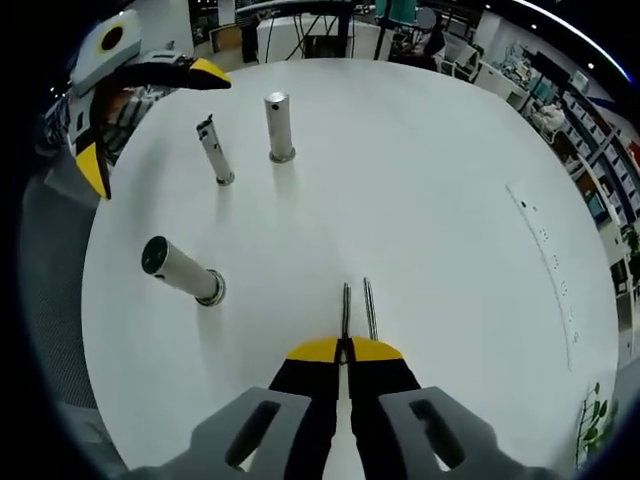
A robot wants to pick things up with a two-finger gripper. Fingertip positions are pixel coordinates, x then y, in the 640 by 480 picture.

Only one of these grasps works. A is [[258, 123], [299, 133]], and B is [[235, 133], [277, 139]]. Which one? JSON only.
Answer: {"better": "A", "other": "slips"}

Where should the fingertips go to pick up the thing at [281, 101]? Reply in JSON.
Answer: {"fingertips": [[265, 137], [293, 116]]}

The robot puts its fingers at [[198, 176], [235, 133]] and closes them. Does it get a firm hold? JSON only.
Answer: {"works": true}

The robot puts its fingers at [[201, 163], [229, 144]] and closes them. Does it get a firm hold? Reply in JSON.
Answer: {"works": true}

